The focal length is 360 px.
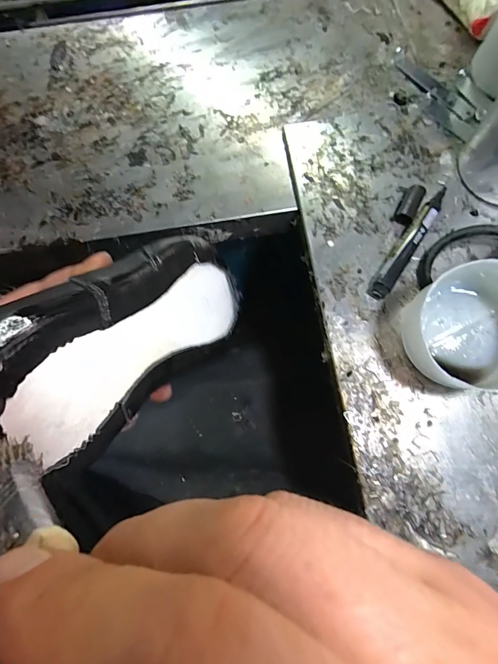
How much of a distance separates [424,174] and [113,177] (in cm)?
31.5

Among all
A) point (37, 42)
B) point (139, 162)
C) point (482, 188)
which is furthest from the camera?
point (37, 42)

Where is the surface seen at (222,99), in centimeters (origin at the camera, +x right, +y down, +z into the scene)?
(-2.8, -25.5, 39.3)

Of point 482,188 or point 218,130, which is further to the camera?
point 218,130

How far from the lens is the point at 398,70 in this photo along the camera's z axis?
399 millimetres

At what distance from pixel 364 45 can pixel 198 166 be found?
0.247 m

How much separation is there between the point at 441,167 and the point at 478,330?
0.172 metres

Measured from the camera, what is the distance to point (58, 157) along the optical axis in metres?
0.384

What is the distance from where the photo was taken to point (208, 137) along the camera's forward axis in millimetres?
384

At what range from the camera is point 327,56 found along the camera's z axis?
1.336 ft

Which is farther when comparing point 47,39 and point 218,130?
point 47,39

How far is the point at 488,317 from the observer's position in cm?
30.0

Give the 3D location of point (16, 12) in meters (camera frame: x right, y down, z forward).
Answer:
(-0.344, -0.472, 0.532)

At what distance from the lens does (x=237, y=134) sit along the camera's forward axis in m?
0.382

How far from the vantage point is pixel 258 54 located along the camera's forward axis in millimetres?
409

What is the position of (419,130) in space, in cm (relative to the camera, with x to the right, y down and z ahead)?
(17.5, -20.7, 36.9)

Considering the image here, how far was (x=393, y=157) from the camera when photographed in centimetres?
36.2

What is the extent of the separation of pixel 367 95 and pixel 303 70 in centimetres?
7.8

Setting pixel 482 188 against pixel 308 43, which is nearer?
pixel 482 188

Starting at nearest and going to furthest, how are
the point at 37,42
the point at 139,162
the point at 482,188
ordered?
the point at 482,188
the point at 139,162
the point at 37,42

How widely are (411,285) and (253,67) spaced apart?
302 millimetres

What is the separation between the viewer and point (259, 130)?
0.383m

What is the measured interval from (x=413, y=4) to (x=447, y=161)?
8.95 inches
